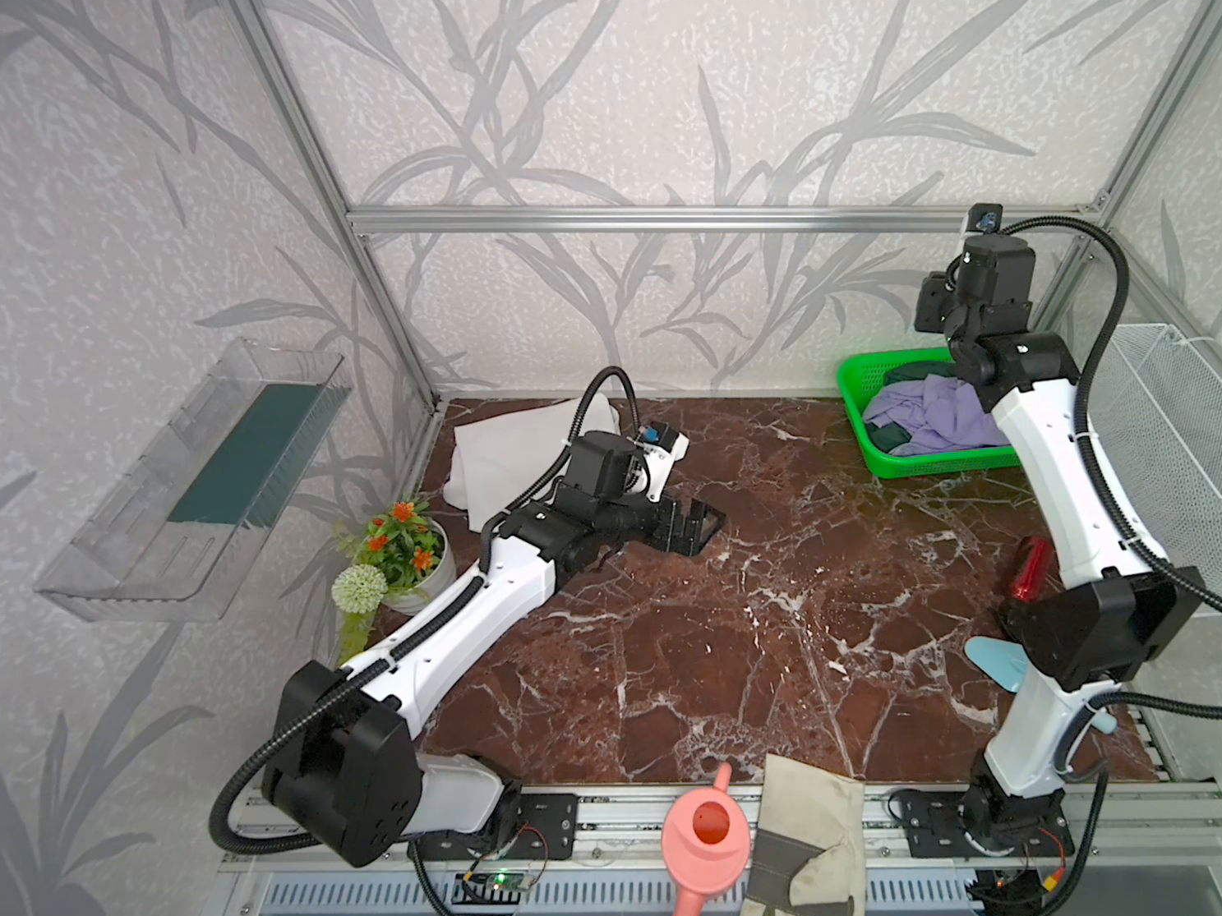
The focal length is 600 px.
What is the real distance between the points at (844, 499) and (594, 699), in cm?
53.7
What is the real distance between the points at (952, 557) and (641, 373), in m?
0.680
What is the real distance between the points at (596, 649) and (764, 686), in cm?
25.3
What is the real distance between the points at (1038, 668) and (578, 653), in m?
0.608
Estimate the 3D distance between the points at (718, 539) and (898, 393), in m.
0.458
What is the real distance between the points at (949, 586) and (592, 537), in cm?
64.3
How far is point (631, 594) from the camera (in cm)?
96.1
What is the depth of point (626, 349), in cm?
120.5
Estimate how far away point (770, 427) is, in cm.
119.2
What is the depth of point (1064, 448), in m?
0.523
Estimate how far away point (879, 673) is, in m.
0.881
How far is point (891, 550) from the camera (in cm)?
101.5
